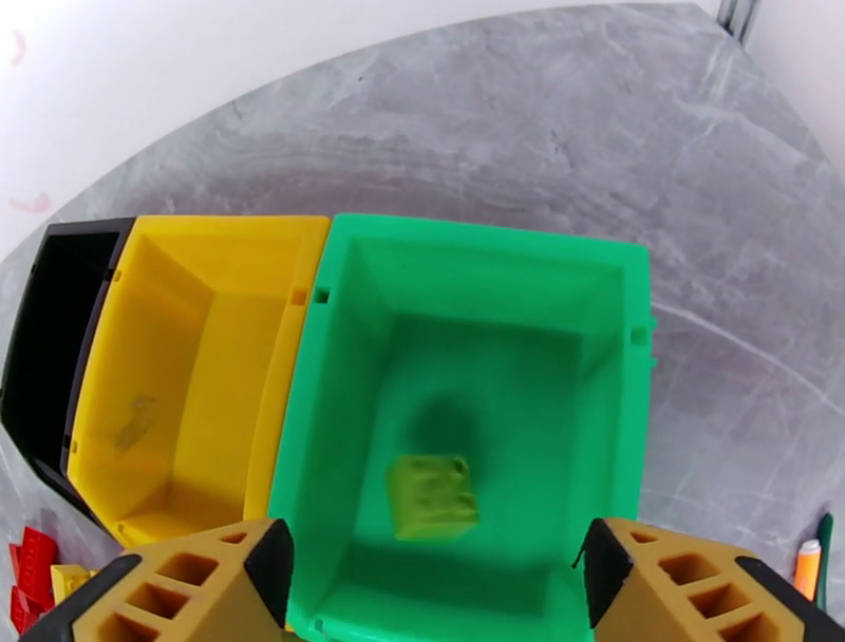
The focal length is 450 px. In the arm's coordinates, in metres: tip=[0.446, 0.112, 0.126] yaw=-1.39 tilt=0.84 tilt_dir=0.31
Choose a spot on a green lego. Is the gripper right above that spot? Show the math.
Green lego: at (429, 491)
Spot straight below the gripper: (469, 516)
Offset right in the image ≈ -0.015 m
Offset up in the image ≈ 0.011 m
Image right, in the arm's axes = (cos(yaw), sin(yaw)) = (cos(-1.39), sin(-1.39)) = (0.180, -0.984)
Image up, in the arm's axes = (-sin(yaw), cos(yaw)) = (0.984, 0.180)
Move = offset right * image right + offset up * image up = -0.015 * (0.180, -0.984) + 0.011 * (0.984, 0.180) = (0.008, 0.017) m
Goal = tip + move = (0.446, 0.112) + (0.008, 0.017) = (0.454, 0.129) m
Distance to move = sqrt(0.008^2 + 0.017^2) = 0.019 m
Lined up (within 0.02 m)? 0.019 < 0.02, so yes
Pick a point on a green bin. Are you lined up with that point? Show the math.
Green bin: at (494, 346)
Spot straight below the gripper: (469, 516)
Offset right in the image ≈ 0.012 m
Offset up in the image ≈ 0.079 m
Image right, in the arm's axes = (cos(yaw), sin(yaw)) = (cos(-1.39), sin(-1.39)) = (0.180, -0.984)
Image up, in the arm's axes = (-sin(yaw), cos(yaw)) = (0.984, 0.180)
Move = offset right * image right + offset up * image up = 0.012 * (0.180, -0.984) + 0.079 * (0.984, 0.180) = (0.080, 0.002) m
Goal = tip + move = (0.446, 0.112) + (0.080, 0.002) = (0.526, 0.114) m
Distance to move = sqrt(0.080^2 + 0.002^2) = 0.080 m
Lined up (within 0.02 m)? 0.080 >= 0.02, so no
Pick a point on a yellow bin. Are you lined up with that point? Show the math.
Yellow bin: at (183, 395)
Spot straight below the gripper: (469, 516)
Offset right in the image ≈ -0.167 m
Offset up in the image ≈ 0.056 m
Image right, in the arm's axes = (cos(yaw), sin(yaw)) = (cos(-1.39), sin(-1.39)) = (0.180, -0.984)
Image up, in the arm's axes = (-sin(yaw), cos(yaw)) = (0.984, 0.180)
Move = offset right * image right + offset up * image up = -0.167 * (0.180, -0.984) + 0.056 * (0.984, 0.180) = (0.025, 0.174) m
Goal = tip + move = (0.446, 0.112) + (0.025, 0.174) = (0.471, 0.286) m
Distance to move = sqrt(0.025^2 + 0.174^2) = 0.176 m
Lined up (within 0.02 m)? 0.176 >= 0.02, so no
